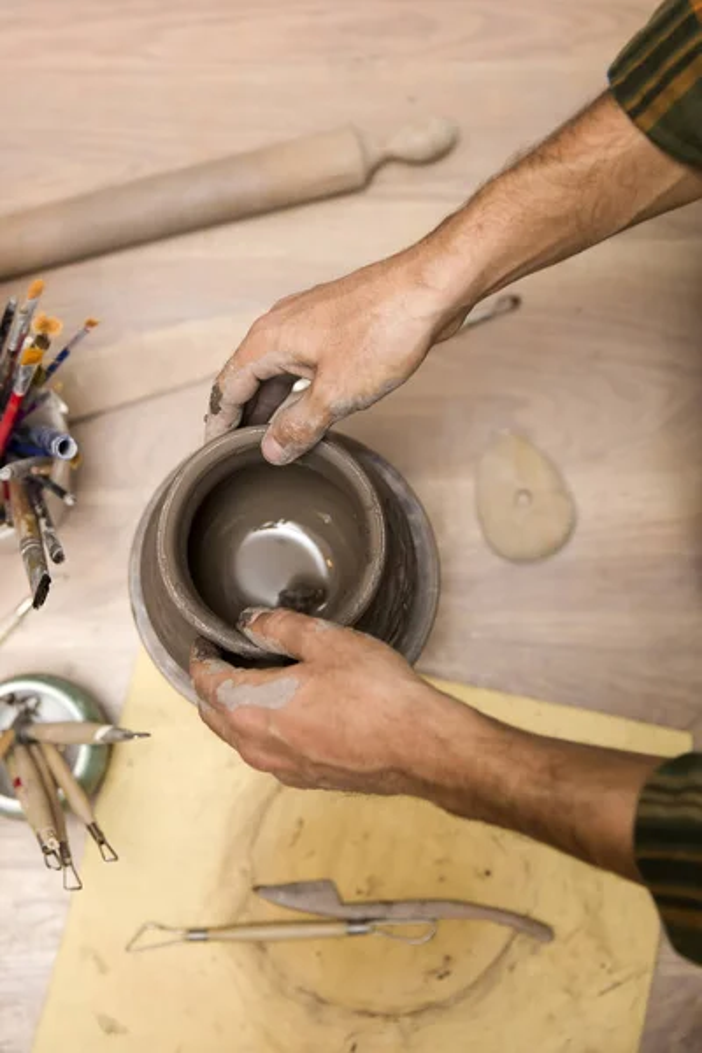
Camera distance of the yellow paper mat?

92.9 cm.

